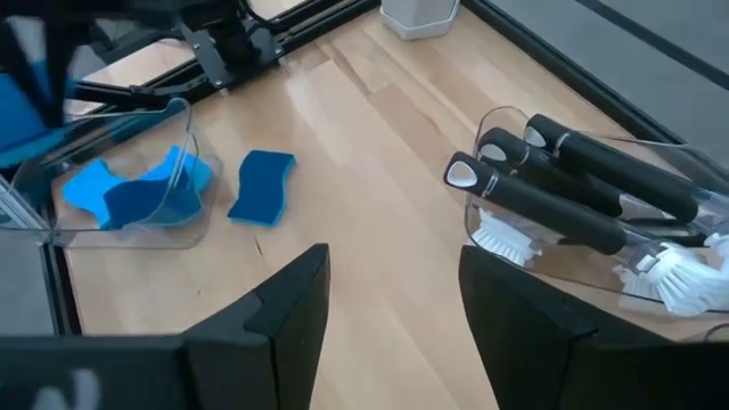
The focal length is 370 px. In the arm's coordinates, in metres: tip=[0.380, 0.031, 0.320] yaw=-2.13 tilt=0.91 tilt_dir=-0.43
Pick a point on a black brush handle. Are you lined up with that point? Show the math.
Black brush handle: at (555, 212)
Going straight down, the gripper lands at: (426, 379)
Error right in the picture ≈ 0.127 m
Error up in the picture ≈ 0.125 m
Picture right, in the arm's axes = (cos(yaw), sin(yaw)) = (cos(-2.13), sin(-2.13)) = (-0.531, -0.848)
Picture up, in the arm's axes = (-sin(yaw), cos(yaw)) = (0.848, -0.531)
Move = error right × picture right + error up × picture up = 0.127 × (-0.531, -0.848) + 0.125 × (0.848, -0.531) = (0.039, -0.174) m
New position = tip + move = (0.380, 0.031) + (0.039, -0.174) = (0.419, -0.143) m
Length of the move = √(0.039² + (-0.174)²) = 0.178 m
Lined up (within 0.02 m)? 0.178 ≥ 0.02, so no
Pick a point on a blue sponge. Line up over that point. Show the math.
Blue sponge: at (259, 205)
Going straight down, the gripper lands at: (426, 379)
Error right in the picture ≈ -0.197 m
Error up in the picture ≈ 0.205 m
Picture right, in the arm's axes = (cos(yaw), sin(yaw)) = (cos(-2.13), sin(-2.13)) = (-0.531, -0.848)
Picture up, in the arm's axes = (-sin(yaw), cos(yaw)) = (0.848, -0.531)
Move = error right × picture right + error up × picture up = -0.197 × (-0.531, -0.848) + 0.205 × (0.848, -0.531) = (0.278, 0.058) m
New position = tip + move = (0.380, 0.031) + (0.278, 0.058) = (0.658, 0.089) m
Length of the move = √(0.278² + 0.058²) = 0.284 m
Lined up already (within 0.02 m)? 0.284 ≥ 0.02, so no
